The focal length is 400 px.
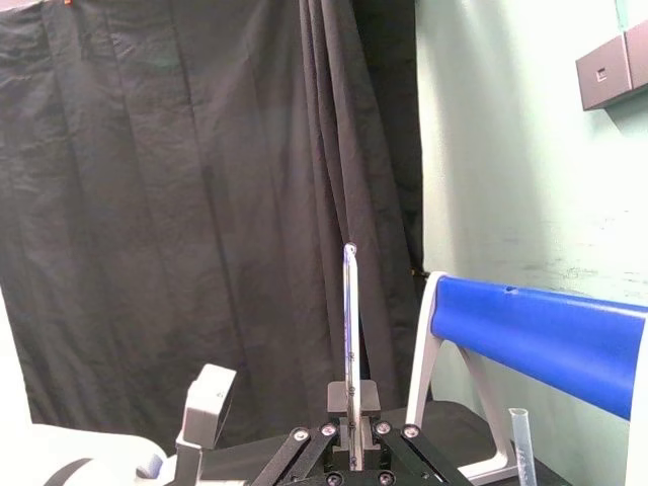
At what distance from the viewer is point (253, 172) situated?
1158mm

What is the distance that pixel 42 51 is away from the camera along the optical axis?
117.5 cm

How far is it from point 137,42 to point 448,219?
3.502ft

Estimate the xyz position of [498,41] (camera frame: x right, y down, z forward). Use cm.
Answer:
(37.9, -46.3, 87.7)

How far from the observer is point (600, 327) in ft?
0.863

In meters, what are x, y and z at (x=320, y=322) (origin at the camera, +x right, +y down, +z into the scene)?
(-0.021, 0.198, 1.086)

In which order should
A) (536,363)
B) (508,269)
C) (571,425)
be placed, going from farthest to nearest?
(508,269) → (571,425) → (536,363)

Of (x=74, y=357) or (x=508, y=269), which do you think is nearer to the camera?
(x=508, y=269)

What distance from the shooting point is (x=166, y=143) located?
116.4cm

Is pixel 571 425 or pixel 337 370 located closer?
pixel 571 425

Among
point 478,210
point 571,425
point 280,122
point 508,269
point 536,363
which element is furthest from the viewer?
point 280,122

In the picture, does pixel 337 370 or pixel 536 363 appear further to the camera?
pixel 337 370

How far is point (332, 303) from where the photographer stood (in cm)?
100.2

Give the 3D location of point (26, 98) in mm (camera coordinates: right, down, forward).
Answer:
(-898, -450, 1178)

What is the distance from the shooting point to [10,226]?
3.875 feet

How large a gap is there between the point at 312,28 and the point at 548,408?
1048 millimetres

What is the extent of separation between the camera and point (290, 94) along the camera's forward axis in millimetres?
1153

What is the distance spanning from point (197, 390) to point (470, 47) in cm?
102.4

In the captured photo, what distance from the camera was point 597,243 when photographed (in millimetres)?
708

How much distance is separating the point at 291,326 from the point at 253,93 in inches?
26.99

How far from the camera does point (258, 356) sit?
1163 millimetres

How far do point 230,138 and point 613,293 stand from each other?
3.269 ft

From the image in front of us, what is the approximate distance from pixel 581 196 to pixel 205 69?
1.027 metres
